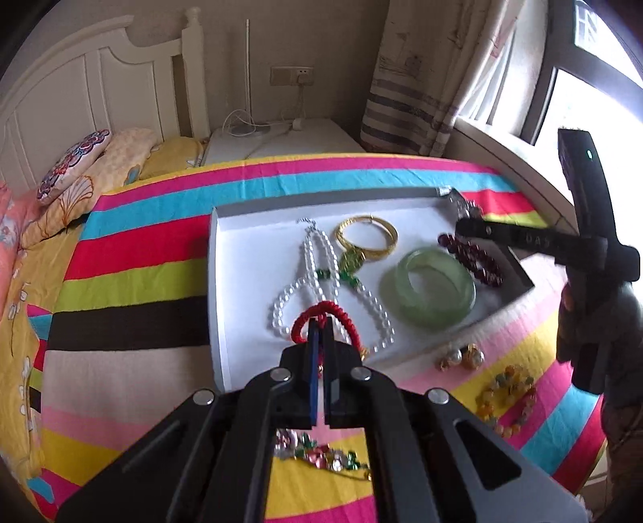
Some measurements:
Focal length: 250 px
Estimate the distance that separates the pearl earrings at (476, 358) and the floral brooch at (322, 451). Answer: Somewhere around 13.5 centimetres.
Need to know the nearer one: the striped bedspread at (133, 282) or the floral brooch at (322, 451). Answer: The floral brooch is in front.
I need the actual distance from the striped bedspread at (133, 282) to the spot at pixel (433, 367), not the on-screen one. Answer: They're about 27.8 centimetres apart.
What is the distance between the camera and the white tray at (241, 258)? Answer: Roughly 21.6 centimetres from the viewpoint.
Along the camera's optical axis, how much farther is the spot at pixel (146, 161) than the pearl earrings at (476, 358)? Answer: That's about 49.9 centimetres.
